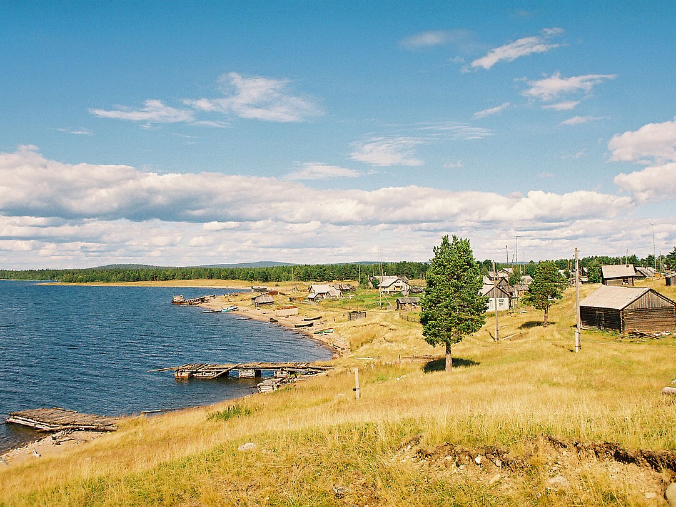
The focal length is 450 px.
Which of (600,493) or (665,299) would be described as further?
(665,299)

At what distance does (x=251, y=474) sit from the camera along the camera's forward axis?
12652 millimetres

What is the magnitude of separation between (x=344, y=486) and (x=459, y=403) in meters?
9.61

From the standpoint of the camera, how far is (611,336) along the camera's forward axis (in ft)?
154

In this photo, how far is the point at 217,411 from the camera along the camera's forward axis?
31844 mm

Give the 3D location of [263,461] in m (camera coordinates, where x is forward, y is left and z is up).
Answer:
(13.45, 2.24, -6.24)

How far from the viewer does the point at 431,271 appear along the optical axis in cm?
3908

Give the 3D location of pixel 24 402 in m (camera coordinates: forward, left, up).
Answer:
(42.74, 30.06, -14.28)

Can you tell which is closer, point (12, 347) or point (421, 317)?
point (421, 317)

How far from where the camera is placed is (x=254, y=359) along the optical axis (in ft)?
205

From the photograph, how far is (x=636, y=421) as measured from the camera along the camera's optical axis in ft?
40.0

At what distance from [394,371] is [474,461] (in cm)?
3114

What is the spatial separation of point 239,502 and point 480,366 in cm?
3097

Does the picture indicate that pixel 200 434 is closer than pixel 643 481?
No

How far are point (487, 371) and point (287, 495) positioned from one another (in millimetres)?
25880

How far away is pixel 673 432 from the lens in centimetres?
1126

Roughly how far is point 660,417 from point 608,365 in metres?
20.9

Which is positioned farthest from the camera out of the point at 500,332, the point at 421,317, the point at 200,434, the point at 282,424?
the point at 500,332

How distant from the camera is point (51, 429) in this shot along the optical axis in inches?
1368

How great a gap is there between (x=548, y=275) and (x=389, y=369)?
2742cm

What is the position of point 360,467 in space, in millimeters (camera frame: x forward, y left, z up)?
(11976, -600, -5720)

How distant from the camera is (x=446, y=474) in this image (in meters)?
11.1

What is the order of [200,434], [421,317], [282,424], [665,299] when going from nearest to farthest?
[282,424]
[200,434]
[421,317]
[665,299]
